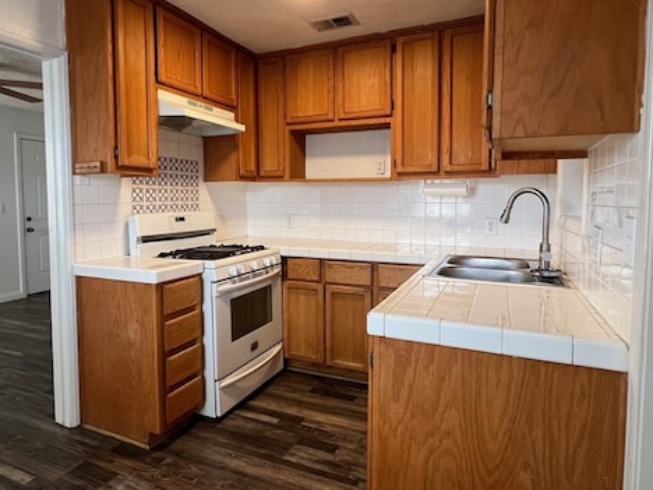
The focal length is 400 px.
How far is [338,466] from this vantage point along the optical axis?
1930mm

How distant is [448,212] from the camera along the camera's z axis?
9.62 ft

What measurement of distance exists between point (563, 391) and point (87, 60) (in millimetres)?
2431

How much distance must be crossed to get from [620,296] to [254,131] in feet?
8.46

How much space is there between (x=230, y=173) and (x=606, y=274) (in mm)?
2479

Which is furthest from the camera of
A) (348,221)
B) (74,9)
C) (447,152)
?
(348,221)

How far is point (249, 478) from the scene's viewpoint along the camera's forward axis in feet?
6.02

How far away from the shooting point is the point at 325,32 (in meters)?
2.61

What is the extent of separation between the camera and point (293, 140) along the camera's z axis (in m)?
3.07

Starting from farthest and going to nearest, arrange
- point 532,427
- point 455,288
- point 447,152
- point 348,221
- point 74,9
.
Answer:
point 348,221, point 447,152, point 74,9, point 455,288, point 532,427

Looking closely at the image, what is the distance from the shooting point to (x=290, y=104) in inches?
116

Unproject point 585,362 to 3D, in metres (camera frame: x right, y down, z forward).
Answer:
(0.63, 0.28, 1.03)

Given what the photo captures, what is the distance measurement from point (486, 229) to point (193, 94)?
2195 millimetres

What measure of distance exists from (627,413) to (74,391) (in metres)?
2.43

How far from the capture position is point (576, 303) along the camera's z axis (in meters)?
1.39

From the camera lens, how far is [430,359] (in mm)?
1159

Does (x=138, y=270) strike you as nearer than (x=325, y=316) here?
Yes

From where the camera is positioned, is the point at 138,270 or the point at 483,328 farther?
the point at 138,270

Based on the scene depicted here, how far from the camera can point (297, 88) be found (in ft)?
9.60

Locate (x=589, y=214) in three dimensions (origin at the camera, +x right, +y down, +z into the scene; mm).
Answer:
(953, -118, 1488)

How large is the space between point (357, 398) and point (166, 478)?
1195 millimetres

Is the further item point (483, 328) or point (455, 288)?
point (455, 288)

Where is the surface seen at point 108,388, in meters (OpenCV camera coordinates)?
(-1.16, 0.75, 2.11)
